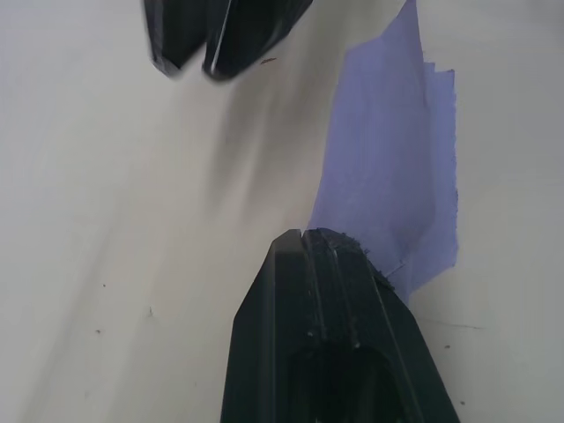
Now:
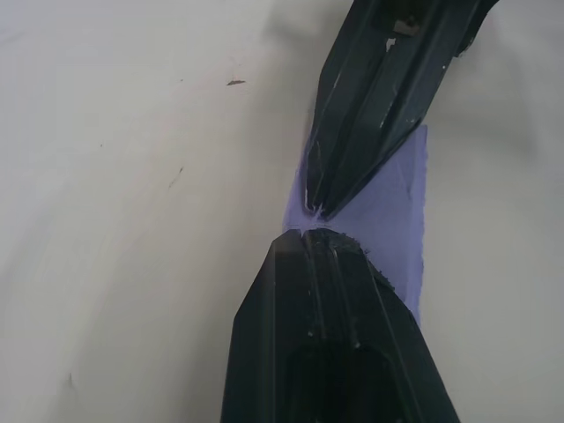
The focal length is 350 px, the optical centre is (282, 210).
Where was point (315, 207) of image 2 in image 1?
moved
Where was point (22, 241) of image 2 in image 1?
[76, 219]
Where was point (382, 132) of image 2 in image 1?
moved
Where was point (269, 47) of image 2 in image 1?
hidden
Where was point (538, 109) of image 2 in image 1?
out of view
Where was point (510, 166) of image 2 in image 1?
[543, 87]
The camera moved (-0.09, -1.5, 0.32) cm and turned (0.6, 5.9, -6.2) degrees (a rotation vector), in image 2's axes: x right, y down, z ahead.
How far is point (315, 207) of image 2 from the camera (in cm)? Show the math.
Match in image 1: it moved, so can't triangulate
Depth ≈ 10.6 cm
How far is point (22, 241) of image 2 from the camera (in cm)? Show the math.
Match in image 1: (76, 219)
Lens distortion: small
Without the rotation = (76, 219) rotated by (-0.6, -5.9, 6.2) degrees = (24, 198)
Shift in y = 198 - 241 = -43 px
Pixels from centre = 198 - 210 = -12 px
Depth = (focal length * move down - pixels from centre * move ahead) / shift = (350 * (-1.5) - (-12) * 0.32) / (-43) = (-525 - (-3.84)) / (-43) = -521.16 / (-43) = 12.1 cm
